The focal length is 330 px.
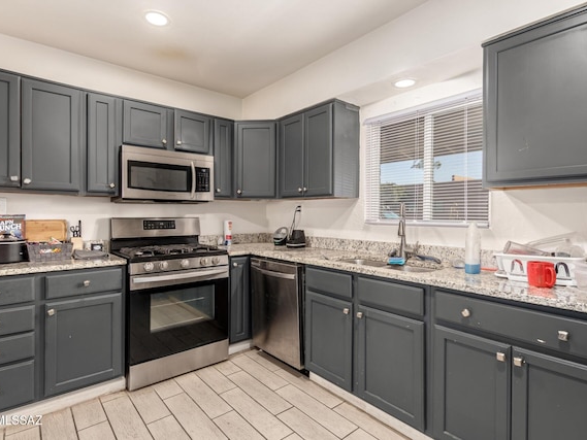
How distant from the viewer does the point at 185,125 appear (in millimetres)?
3085

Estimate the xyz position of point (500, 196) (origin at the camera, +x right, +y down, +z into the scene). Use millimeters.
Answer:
(1326, -151, 2132)

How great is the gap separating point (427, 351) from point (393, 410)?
47cm

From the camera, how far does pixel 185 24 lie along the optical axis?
2.39 metres

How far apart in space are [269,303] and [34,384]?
5.64 ft

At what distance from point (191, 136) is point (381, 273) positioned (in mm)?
2199

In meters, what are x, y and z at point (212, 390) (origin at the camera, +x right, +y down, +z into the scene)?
(-0.62, 1.29, 2.46)

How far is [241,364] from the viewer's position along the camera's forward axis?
113 inches

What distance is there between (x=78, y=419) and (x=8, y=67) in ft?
8.80

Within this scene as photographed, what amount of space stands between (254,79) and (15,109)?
2.07 metres

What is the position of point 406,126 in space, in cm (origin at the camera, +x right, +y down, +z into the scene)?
(93, -77, 271)

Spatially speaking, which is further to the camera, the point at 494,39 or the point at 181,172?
the point at 181,172

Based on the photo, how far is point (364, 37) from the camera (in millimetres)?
2589

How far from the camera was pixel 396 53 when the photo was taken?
236 centimetres

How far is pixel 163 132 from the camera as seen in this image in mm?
2947

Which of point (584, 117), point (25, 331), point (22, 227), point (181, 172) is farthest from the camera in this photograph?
point (181, 172)

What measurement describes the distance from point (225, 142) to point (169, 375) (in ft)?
7.27

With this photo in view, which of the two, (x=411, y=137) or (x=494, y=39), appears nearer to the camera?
(x=494, y=39)

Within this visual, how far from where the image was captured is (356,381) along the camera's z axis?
87.3 inches

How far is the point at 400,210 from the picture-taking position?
254 centimetres

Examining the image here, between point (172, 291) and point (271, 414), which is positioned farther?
point (172, 291)

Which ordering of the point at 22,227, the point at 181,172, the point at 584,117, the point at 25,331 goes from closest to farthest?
the point at 584,117 → the point at 25,331 → the point at 22,227 → the point at 181,172

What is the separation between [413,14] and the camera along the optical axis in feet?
7.43
